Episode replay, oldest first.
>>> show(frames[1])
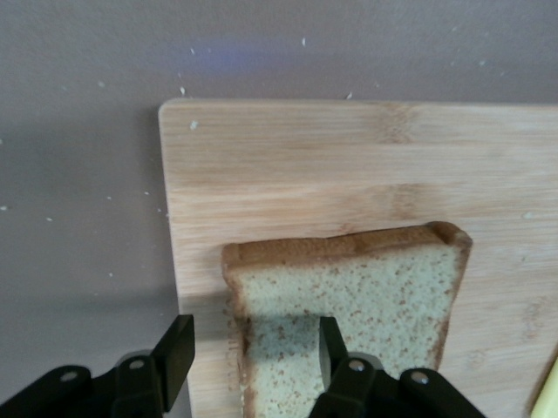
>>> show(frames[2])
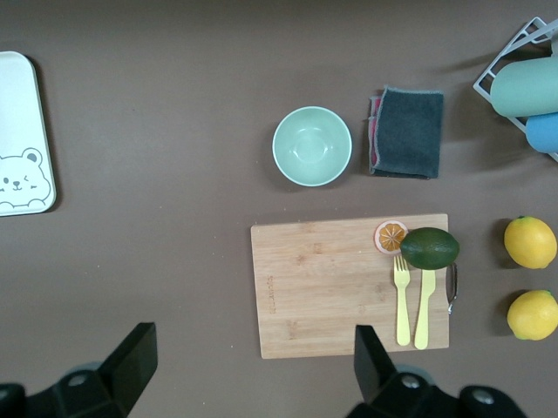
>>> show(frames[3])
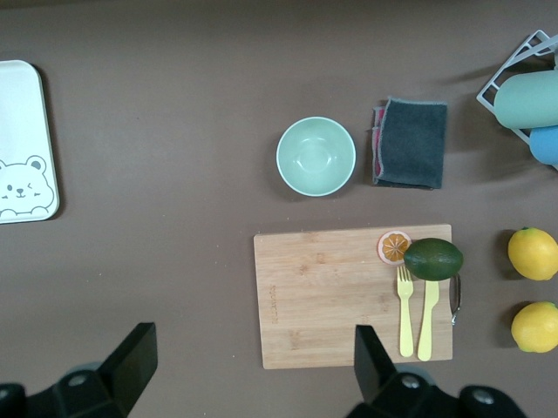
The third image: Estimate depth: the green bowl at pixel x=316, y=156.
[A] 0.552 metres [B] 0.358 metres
A

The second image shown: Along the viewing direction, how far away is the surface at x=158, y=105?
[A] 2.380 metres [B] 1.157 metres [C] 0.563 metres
C

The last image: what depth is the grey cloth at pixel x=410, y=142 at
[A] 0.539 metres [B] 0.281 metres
A

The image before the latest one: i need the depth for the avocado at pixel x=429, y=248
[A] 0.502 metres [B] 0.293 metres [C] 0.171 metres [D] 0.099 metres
A

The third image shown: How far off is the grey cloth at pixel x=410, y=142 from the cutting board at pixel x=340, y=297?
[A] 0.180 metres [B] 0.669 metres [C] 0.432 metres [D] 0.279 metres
D

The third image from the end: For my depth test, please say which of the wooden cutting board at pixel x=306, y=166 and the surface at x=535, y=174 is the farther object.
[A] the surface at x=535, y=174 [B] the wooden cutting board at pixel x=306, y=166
A

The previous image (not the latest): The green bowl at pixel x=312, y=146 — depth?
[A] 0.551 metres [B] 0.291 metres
A

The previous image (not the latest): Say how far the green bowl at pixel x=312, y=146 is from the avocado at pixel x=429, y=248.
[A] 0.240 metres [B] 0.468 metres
A

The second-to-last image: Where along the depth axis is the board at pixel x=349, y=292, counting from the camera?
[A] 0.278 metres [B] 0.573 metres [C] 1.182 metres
B

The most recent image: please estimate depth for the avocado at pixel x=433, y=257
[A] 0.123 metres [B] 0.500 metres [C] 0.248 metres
B

